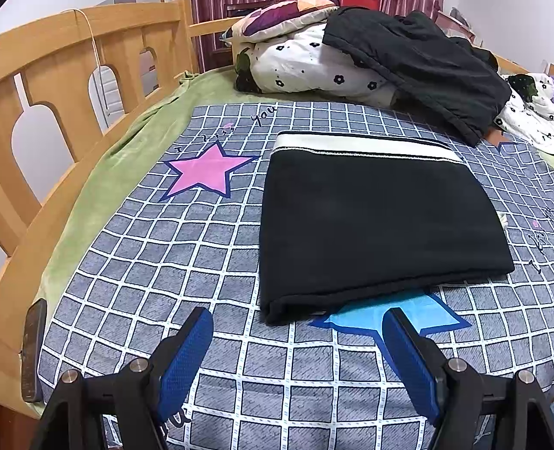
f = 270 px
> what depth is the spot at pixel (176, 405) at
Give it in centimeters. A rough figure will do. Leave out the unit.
7
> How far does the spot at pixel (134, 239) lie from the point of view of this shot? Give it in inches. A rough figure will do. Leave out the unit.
13
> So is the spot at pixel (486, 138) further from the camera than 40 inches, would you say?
No
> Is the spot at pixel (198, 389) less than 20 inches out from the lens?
Yes
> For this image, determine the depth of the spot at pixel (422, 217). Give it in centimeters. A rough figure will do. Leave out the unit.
29
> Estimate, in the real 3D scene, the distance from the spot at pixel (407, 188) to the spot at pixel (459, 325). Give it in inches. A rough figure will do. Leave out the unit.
7
